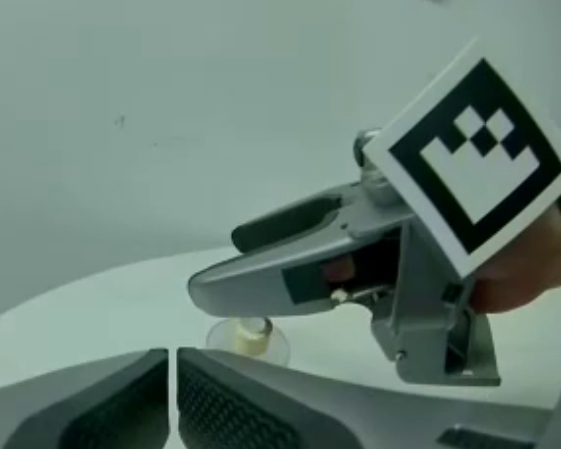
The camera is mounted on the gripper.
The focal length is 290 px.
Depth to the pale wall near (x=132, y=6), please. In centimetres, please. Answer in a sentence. The depth of the pale wall near (x=132, y=6) is 34 centimetres.
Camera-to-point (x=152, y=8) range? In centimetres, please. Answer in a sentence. The distance from the camera to point (x=152, y=8) is 35 centimetres.
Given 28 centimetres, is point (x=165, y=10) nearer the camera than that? nope
